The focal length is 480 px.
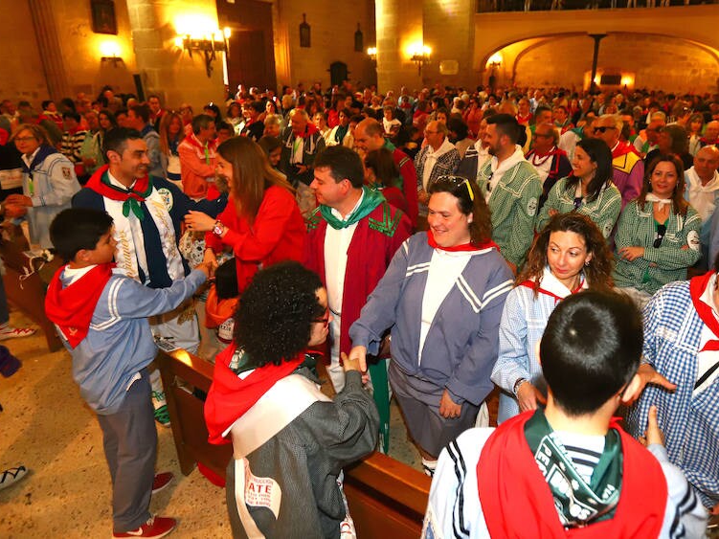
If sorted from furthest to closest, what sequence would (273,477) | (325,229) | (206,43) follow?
1. (206,43)
2. (325,229)
3. (273,477)

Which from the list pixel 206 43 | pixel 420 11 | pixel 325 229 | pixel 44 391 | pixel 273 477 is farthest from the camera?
pixel 420 11

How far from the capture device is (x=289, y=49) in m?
19.4

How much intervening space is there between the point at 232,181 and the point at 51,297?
1.29 metres

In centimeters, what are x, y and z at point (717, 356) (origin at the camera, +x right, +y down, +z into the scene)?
(134, 33, 174)

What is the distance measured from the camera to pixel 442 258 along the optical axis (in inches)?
91.9

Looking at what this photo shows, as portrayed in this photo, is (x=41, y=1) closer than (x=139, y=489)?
No

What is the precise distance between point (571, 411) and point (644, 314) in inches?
46.7

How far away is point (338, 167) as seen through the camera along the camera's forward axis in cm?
283

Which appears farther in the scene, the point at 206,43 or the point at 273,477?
the point at 206,43

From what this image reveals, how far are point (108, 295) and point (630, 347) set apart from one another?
84.4 inches

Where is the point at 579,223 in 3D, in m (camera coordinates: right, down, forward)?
(0.94, -0.20, 2.01)

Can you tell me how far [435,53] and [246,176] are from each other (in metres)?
17.3

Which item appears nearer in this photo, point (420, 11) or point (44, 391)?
point (44, 391)

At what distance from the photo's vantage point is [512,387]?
201 cm

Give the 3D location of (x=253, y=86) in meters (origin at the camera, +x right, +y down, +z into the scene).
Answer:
(-4.20, -7.27, 19.48)

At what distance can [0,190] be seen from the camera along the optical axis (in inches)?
219

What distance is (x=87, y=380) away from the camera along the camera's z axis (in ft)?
7.86

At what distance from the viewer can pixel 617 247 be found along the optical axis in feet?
10.6

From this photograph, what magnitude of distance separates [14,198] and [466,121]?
27.6 ft

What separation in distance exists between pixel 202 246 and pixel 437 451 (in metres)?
2.57

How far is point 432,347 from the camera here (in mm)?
2328

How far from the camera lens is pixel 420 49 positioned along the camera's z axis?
713 inches
